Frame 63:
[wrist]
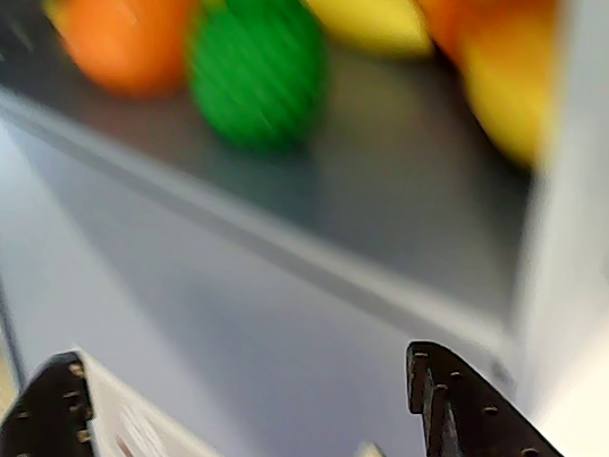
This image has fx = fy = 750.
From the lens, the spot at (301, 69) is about 21.8 cm away.
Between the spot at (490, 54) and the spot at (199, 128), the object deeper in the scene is the spot at (199, 128).
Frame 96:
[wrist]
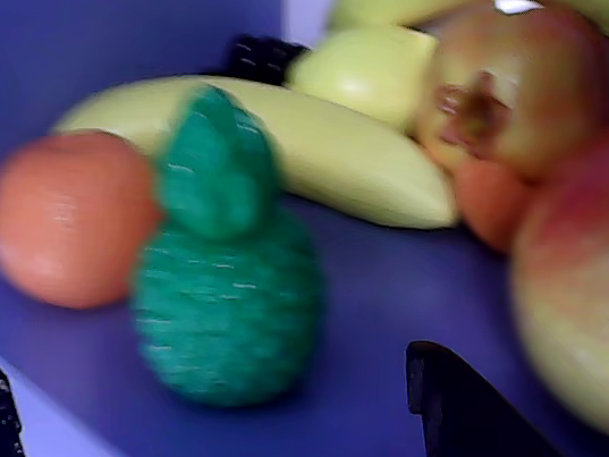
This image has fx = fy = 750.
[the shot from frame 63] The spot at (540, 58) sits 19.9 cm from the camera.
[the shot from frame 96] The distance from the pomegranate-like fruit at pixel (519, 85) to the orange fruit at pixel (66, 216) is 13.8 cm.
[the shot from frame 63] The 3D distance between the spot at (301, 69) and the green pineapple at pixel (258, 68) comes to 1.3 cm.
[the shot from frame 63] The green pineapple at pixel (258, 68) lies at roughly 21.4 cm from the camera.
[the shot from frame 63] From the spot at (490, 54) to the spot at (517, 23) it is 1.2 cm.
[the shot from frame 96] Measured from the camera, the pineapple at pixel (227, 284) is 15.1 cm away.
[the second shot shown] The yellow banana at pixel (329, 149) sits 24.9 cm from the camera.
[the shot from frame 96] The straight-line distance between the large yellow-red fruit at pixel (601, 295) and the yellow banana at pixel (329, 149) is 12.7 cm.
